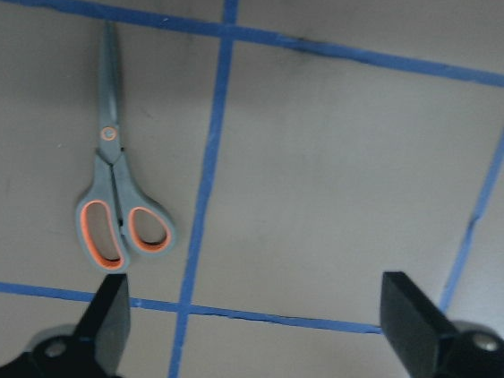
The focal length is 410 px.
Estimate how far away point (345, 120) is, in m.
0.330
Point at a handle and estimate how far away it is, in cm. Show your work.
Location: (97, 220)
Opposite edges: (76, 221), (114, 213)
Size in pixels = sqrt((114 - 76)**2 + (221 - 213)**2) = 39 px
Actual size ~ 3.3 cm
Depth = focal length * actual size / size in pixels = 410 * 3.3 / 39 = 34.7 cm
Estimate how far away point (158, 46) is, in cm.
30.7
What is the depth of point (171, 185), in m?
0.341
